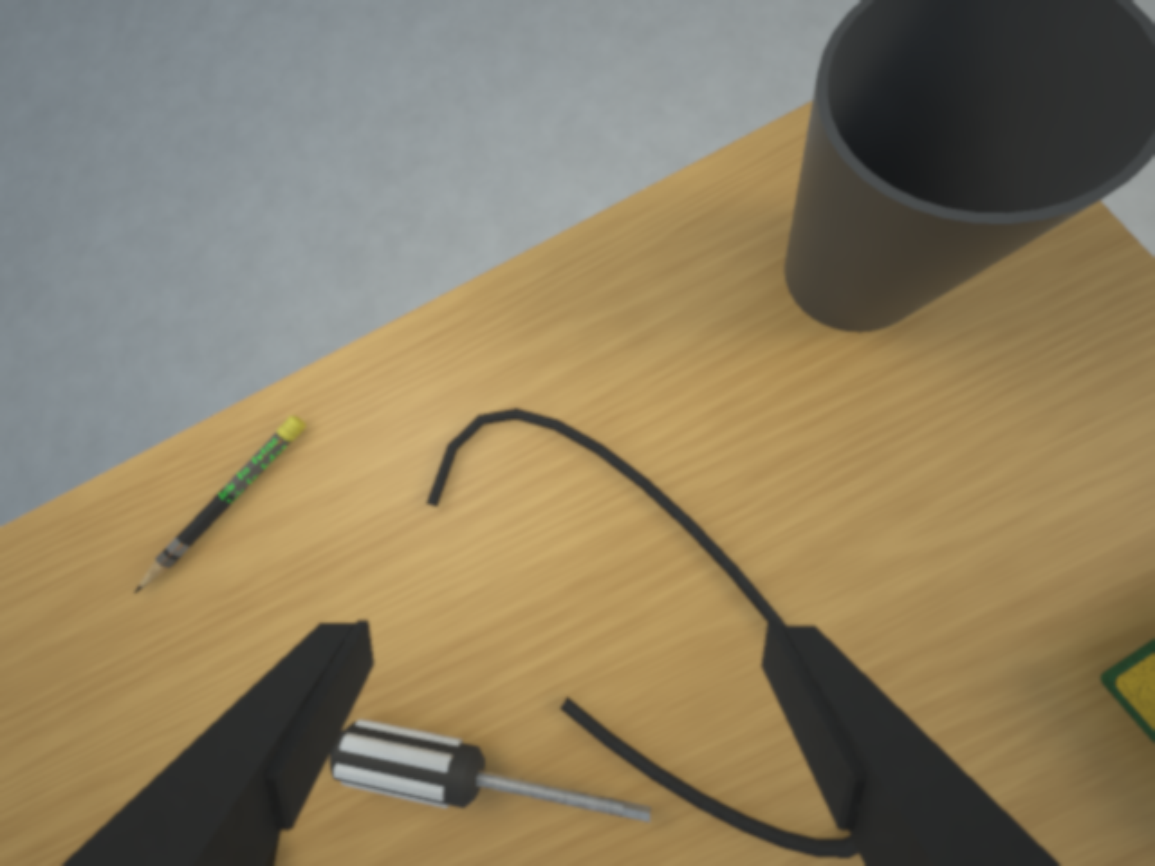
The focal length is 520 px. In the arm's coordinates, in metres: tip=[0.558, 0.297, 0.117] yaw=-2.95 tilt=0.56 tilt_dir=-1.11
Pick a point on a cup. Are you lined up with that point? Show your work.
Cup: pixel (959, 143)
Spot straight below the gripper: (624, 585)
Error right in the image ≈ 0.131 m
Error up in the image ≈ 0.165 m
Image right, in the arm's axes = (cos(yaw), sin(yaw)) = (cos(-2.95), sin(-2.95)) = (-0.982, -0.190)
Image up, in the arm's axes = (-sin(yaw), cos(yaw)) = (0.190, -0.982)
Move = error right × image right + error up × image up = 0.131 × (-0.982, -0.190) + 0.165 × (0.190, -0.982) = (-0.097, -0.187) m
Target = tip + move = (0.558, 0.297) + (-0.097, -0.187) = (0.461, 0.110) m
Length of the move = √((-0.097)² + (-0.187)²) = 0.211 m
Lined up (within 0.02 m)? 0.211 ≥ 0.02, so no
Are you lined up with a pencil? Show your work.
Pencil: pixel (224, 498)
Spot straight below the gripper: (624, 585)
Error right in the image ≈ -0.192 m
Error up in the image ≈ 0.038 m
Image right, in the arm's axes = (cos(yaw), sin(yaw)) = (cos(-2.95), sin(-2.95)) = (-0.982, -0.190)
Image up, in the arm's axes = (-sin(yaw), cos(yaw)) = (0.190, -0.982)
Move = error right × image right + error up × image up = -0.192 × (-0.982, -0.190) + 0.038 × (0.190, -0.982) = (0.196, -0.001) m
Target = tip + move = (0.558, 0.297) + (0.196, -0.001) = (0.754, 0.296) m
Length of the move = √(0.196² + (-0.001)²) = 0.196 m
Lined up (within 0.02 m)? 0.196 ≥ 0.02, so no
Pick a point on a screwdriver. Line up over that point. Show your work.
Screwdriver: pixel (444, 771)
Spot straight below the gripper: (624, 585)
Error right in the image ≈ -0.067 m
Error up in the image ≈ -0.067 m
Image right, in the arm's axes = (cos(yaw), sin(yaw)) = (cos(-2.95), sin(-2.95)) = (-0.982, -0.190)
Image up, in the arm's axes = (-sin(yaw), cos(yaw)) = (0.190, -0.982)
Move = error right × image right + error up × image up = -0.067 × (-0.982, -0.190) + (-0.067) × (0.190, -0.982) = (0.053, 0.079) m
Target = tip + move = (0.558, 0.297) + (0.053, 0.079) = (0.611, 0.376) m
Length of the move = √(0.053² + 0.079²) = 0.095 m
Lined up already (within 0.02 m)? 0.095 ≥ 0.02, so no
